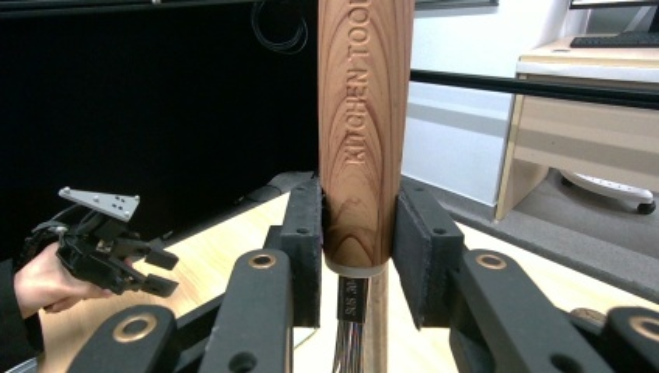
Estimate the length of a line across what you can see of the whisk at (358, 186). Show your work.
Actual size: about 2.2 cm
Edge pixels: (322, 186), (398, 186)
Size in pixels = 398 - 322 = 76 px
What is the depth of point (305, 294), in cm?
7.8
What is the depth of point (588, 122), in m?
1.19
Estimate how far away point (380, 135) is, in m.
0.09
